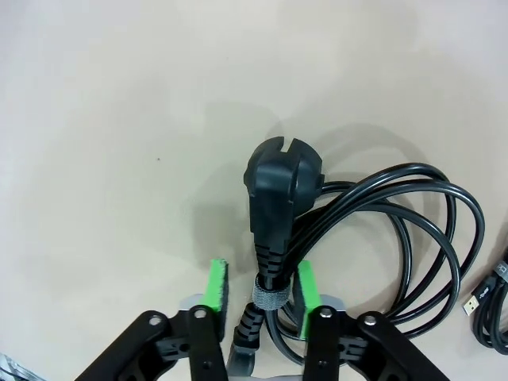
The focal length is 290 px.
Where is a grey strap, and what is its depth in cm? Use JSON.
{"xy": [268, 301], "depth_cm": 14.2}
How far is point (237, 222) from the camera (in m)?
0.16
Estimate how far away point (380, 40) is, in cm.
13.1
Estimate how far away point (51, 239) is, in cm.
16.2
